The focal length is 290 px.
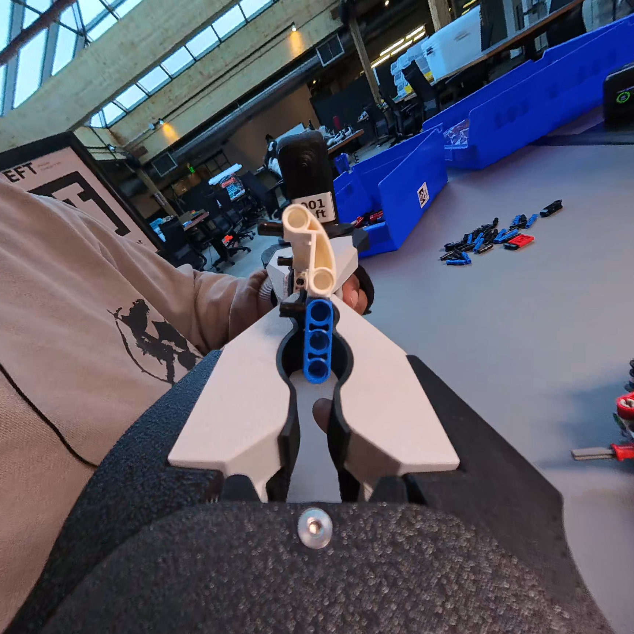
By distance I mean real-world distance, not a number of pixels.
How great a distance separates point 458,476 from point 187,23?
567.7 cm

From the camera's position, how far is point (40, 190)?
602mm

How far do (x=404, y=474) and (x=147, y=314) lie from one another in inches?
13.27

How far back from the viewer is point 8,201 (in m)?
0.262

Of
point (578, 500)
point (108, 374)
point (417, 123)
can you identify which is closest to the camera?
point (578, 500)

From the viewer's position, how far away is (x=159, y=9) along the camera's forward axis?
381.7 cm

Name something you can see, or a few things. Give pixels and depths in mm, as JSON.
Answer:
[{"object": "short blue beam", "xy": [317, 339], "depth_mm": 95}, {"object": "white curved panel", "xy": [309, 252], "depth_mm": 117}]

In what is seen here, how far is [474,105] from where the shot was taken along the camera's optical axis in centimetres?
67.0

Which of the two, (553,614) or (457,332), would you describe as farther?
(457,332)

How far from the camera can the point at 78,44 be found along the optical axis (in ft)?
15.386

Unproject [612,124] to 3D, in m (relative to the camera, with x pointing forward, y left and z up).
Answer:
(0.436, -0.434, 0.281)

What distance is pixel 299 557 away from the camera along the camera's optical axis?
0.045 m

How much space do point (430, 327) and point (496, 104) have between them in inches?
18.32

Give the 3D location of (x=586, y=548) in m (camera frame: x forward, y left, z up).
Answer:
(0.123, -0.114, -0.098)

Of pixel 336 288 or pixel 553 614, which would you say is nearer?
pixel 553 614

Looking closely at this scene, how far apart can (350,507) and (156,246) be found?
2.751 feet

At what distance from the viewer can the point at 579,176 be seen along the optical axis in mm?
366

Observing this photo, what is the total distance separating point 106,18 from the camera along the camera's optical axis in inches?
183.17
